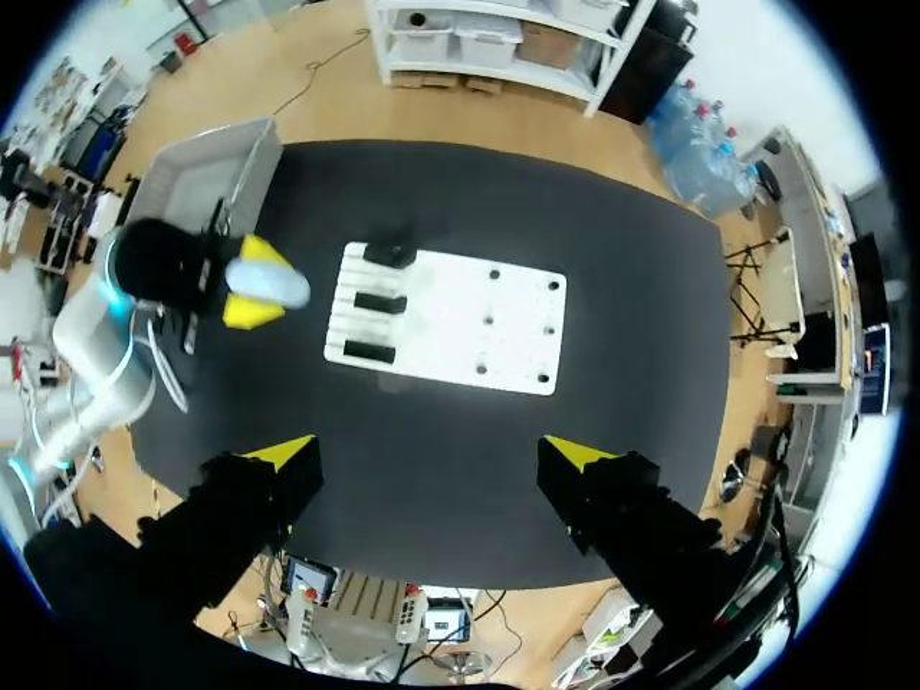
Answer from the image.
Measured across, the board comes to 159 millimetres.
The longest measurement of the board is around 295 millimetres.
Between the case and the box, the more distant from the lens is the box.
